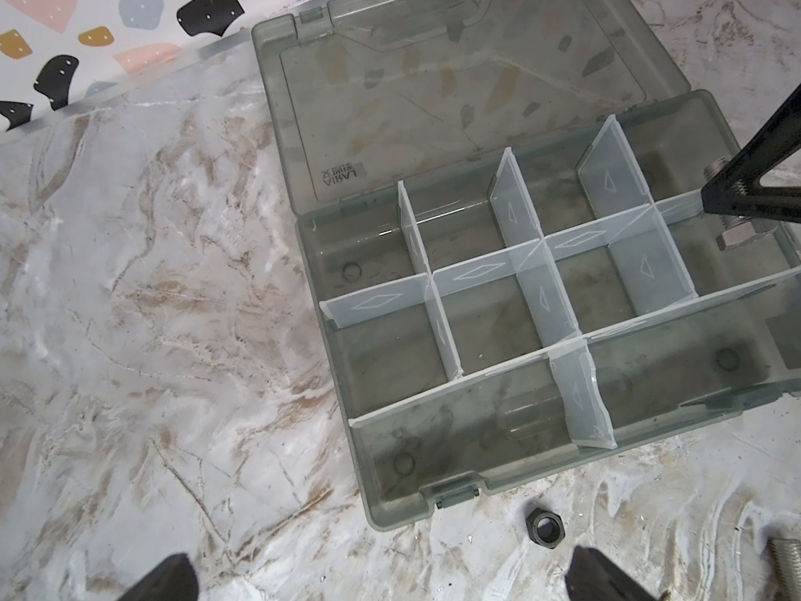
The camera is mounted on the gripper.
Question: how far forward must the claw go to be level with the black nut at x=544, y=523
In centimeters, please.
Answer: Approximately 12.7 cm

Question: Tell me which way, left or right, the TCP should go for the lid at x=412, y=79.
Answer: Right

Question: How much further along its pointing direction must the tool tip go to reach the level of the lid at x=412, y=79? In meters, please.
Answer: Approximately 0.343 m

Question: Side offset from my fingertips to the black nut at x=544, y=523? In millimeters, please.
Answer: 110 mm to the right

